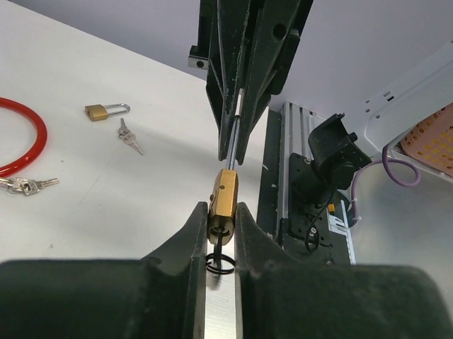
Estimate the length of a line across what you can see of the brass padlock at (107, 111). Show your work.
Physical size ≈ 7.1 cm
Endpoints: (86, 113), (129, 111)
Apparent size = √((129 - 86)² + (113 - 111)²) = 43 px
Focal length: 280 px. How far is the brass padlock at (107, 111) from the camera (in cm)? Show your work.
Distance from the camera = focal length × physical size / apparent size = 280 × 7.1 / 43 = 46.2 cm
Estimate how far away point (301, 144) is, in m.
0.616
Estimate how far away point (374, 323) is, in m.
0.031
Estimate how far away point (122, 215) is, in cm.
35.9
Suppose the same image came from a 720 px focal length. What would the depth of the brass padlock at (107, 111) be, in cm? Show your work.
Distance from the camera = focal length × physical size / apparent size = 720 × 7.1 / 43 = 118.9 cm
